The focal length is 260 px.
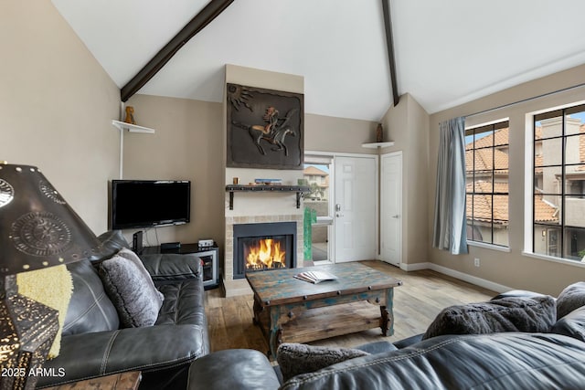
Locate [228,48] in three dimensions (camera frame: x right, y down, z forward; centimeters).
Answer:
(-80, -184, 325)

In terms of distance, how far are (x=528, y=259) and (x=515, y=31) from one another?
2.58 meters

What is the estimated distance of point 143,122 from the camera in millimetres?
3574

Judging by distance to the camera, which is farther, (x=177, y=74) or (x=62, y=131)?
(x=177, y=74)

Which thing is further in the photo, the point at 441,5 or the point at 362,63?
the point at 362,63

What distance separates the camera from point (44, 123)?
1.71 m

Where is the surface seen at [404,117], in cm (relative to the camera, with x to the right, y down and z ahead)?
(185, -129, 429)

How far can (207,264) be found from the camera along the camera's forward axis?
3.39 metres

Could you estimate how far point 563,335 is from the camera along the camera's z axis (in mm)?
744

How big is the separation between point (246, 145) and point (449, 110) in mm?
3174

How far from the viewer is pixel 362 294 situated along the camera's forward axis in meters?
2.19

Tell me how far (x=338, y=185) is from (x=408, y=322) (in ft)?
8.39

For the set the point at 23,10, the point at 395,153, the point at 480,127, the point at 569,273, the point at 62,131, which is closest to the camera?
the point at 23,10

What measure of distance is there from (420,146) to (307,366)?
438 centimetres

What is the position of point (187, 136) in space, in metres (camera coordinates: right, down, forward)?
(-1.53, -0.86, 3.79)

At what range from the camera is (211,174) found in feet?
12.8

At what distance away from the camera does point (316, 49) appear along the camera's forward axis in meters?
3.48

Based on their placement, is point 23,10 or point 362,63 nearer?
point 23,10

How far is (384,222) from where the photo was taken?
479 cm

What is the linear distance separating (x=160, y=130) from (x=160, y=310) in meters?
2.70

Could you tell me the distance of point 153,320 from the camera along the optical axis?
154 centimetres

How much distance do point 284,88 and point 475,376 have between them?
3719 mm

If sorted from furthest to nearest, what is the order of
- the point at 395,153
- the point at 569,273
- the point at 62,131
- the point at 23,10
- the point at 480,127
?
1. the point at 395,153
2. the point at 480,127
3. the point at 569,273
4. the point at 62,131
5. the point at 23,10
